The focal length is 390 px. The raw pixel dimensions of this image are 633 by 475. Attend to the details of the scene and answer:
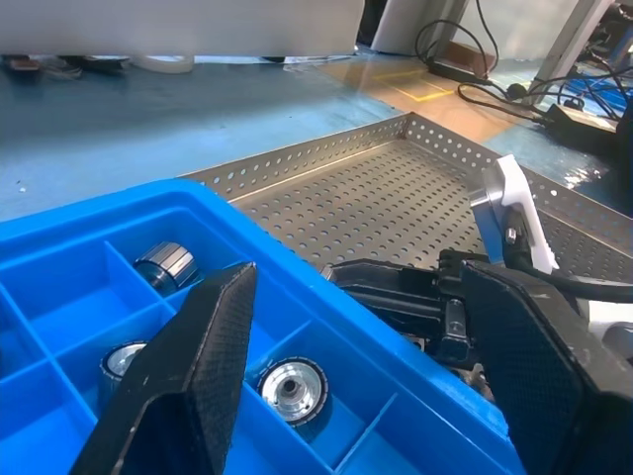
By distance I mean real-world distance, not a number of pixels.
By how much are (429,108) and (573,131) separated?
0.307 metres

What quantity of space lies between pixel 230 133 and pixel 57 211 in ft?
0.879

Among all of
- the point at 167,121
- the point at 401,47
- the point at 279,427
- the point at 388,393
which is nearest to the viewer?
the point at 279,427

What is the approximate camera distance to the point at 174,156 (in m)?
0.371

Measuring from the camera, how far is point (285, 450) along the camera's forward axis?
163 millimetres

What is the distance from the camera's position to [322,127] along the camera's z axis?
52.1 cm

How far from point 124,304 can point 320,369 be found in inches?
4.71

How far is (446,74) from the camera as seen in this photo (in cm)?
95.4

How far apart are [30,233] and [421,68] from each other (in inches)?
39.23

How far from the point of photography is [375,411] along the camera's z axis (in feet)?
0.641

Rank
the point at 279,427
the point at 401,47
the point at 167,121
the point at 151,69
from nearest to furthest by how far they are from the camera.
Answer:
the point at 279,427
the point at 167,121
the point at 151,69
the point at 401,47

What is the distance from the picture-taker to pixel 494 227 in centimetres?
19.3

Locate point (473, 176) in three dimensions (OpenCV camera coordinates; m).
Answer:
(0.206, -0.086, 0.517)

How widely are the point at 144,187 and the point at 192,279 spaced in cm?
6.2

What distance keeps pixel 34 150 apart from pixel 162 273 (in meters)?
0.214

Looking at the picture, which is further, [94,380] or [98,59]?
[98,59]

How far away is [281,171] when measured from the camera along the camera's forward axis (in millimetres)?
379

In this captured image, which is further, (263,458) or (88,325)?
(88,325)

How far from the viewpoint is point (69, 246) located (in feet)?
0.638

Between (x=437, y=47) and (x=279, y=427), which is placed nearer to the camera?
(x=279, y=427)

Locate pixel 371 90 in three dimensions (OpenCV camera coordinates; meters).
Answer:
(0.098, -0.279, 0.719)

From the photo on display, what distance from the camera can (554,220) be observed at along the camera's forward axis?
0.465m

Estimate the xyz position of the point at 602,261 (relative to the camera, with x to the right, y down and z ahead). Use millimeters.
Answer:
(304, 23, 411)
